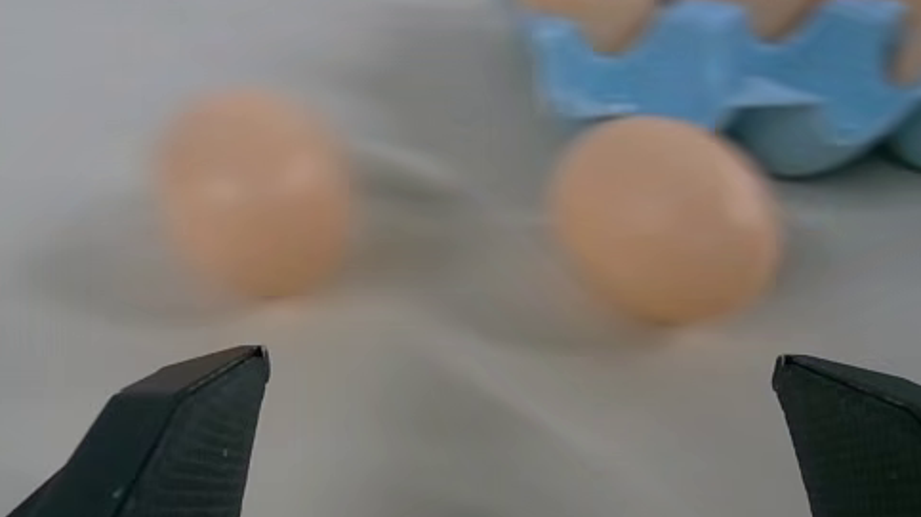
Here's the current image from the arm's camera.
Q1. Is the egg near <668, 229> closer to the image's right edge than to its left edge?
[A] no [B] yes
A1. B

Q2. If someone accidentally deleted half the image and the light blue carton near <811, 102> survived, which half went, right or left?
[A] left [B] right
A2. A

